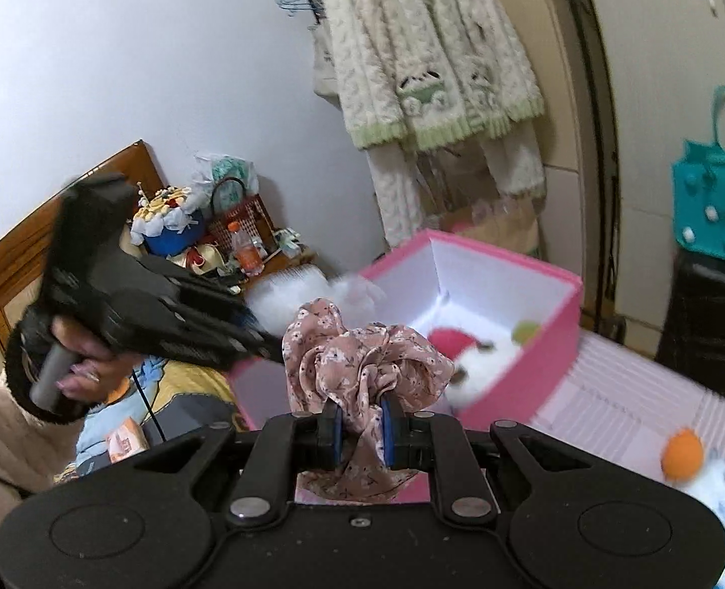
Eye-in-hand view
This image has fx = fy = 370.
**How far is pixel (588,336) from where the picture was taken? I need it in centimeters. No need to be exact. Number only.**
37

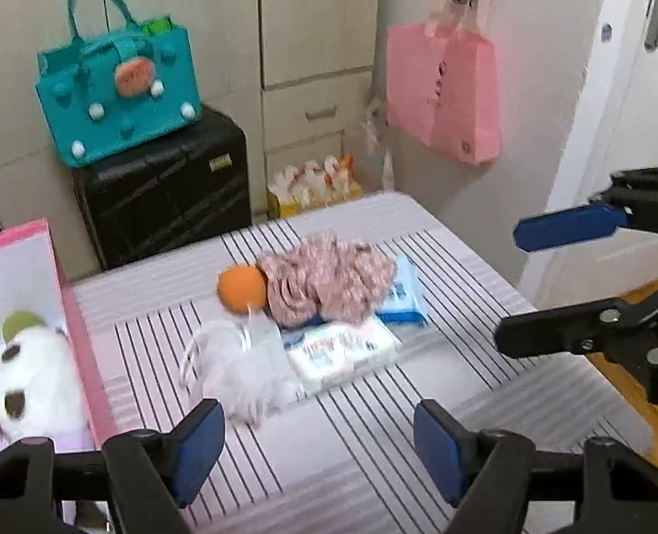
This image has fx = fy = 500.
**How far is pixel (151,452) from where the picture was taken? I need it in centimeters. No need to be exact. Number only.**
10

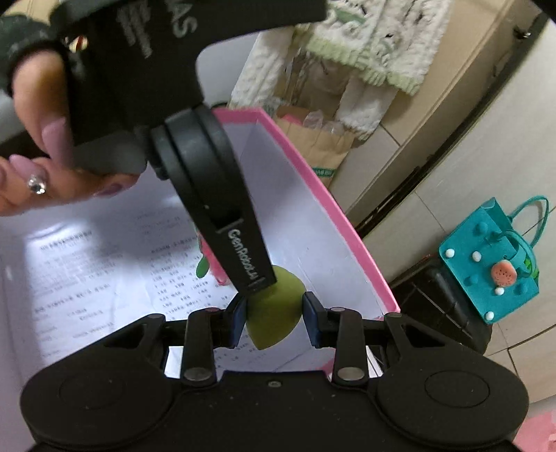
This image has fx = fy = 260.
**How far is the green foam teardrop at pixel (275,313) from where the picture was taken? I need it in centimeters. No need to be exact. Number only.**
14

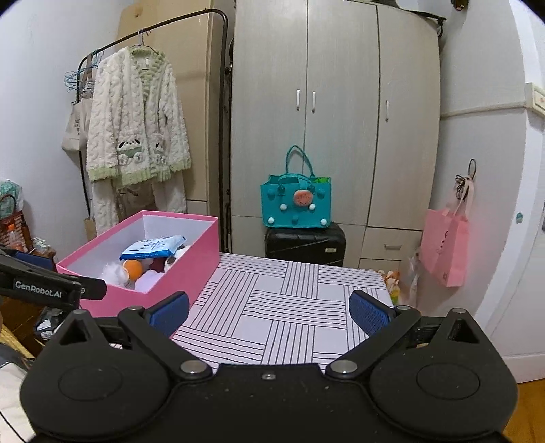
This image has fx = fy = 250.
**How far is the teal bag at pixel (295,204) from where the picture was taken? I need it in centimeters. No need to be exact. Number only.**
106

